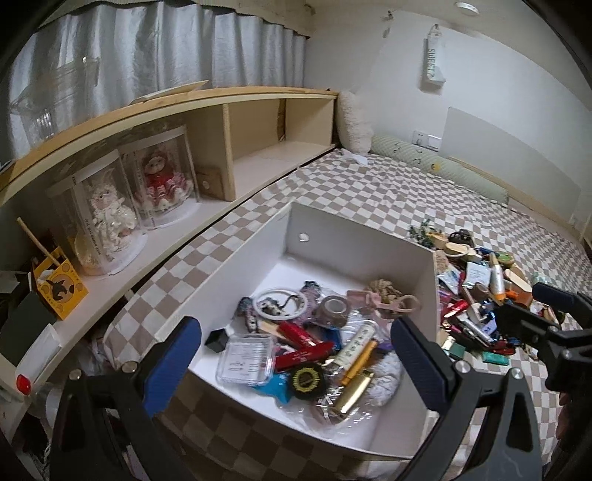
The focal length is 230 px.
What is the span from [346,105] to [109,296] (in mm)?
1102

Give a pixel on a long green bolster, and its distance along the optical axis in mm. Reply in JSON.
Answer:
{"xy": [440, 167], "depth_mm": 967}

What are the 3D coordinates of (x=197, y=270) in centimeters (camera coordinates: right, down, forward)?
(-18.0, 3.1, 39.8)

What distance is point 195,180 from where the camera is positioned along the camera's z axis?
510mm

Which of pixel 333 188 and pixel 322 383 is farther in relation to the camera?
pixel 333 188

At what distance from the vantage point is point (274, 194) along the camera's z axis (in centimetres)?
63.9

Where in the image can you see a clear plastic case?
(246,357)

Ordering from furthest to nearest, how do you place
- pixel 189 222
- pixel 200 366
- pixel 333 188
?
pixel 333 188, pixel 189 222, pixel 200 366

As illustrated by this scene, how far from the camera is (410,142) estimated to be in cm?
108.0

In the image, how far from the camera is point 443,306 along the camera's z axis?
1.061ft

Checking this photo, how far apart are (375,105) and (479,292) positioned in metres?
1.180

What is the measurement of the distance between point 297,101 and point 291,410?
3.849ft

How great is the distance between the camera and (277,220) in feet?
1.188

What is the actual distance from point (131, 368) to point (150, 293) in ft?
1.118

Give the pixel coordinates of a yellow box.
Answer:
[59,289]

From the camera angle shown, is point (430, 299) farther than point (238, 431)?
Yes

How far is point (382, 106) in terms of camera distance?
1.031 metres

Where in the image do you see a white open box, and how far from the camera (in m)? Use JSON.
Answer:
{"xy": [355, 237], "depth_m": 0.374}

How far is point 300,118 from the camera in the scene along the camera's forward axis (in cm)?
98.7

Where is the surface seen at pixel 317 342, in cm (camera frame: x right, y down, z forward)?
(3.1, 11.8, 28.6)

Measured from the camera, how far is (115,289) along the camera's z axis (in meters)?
0.319
